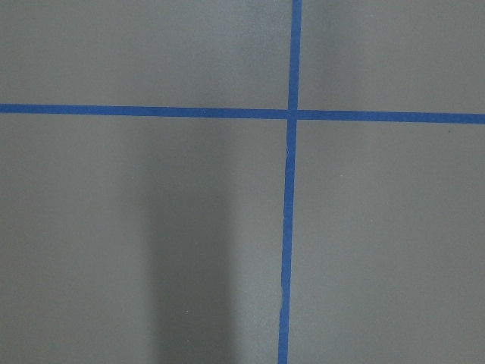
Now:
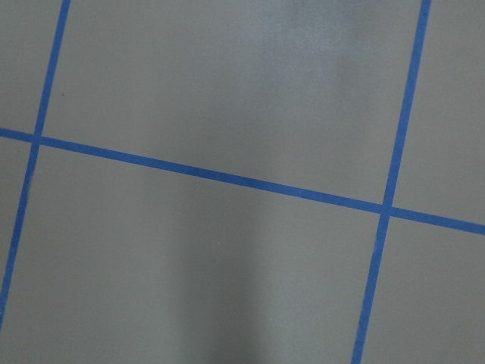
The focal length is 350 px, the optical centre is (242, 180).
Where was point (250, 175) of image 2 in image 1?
[153, 104]
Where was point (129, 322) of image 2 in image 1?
[59, 274]
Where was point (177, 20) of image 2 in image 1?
out of view
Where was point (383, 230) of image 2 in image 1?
[294, 136]
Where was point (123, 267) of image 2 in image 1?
[43, 220]
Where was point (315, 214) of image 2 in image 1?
[224, 132]
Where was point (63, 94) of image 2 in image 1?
out of view
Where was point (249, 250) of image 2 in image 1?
[165, 180]
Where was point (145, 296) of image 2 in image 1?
[71, 245]
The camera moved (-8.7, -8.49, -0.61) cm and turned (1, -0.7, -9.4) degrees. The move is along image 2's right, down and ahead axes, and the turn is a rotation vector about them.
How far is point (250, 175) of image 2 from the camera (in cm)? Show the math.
Same point in image 1: (153, 104)
Lens distortion: small
With the camera's turn undone = (153, 104) rotated by (-1, 0.7, 9.4) degrees = (171, 97)
Disparity in x = 171 − 250 = -79 px
Pixels from centre = 171 − 242 = -71 px
Depth = (focal length × move right − pixels from centre × move ahead) ÷ disparity = (350 × (-8.7) − (-71) × (-0.61)) ÷ (-79) = (-3045 − 43.31) ÷ (-79) = -3088.31 ÷ (-79) = 39.1 cm
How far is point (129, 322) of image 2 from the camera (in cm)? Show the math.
Same point in image 1: (59, 274)
Lens distortion: small
With the camera's turn undone = (59, 274) rotated by (-1, 0.7, 9.4) degrees = (50, 249)
Disparity in x = 50 − 129 = -79 px
Pixels from centre = 50 − 242 = -192 px
Depth = (focal length × move right − pixels from centre × move ahead) ÷ disparity = (350 × (-8.7) − (-192) × (-0.61)) ÷ (-79) = (-3045 − 117.12) ÷ (-79) = -3162.12 ÷ (-79) = 40.0 cm
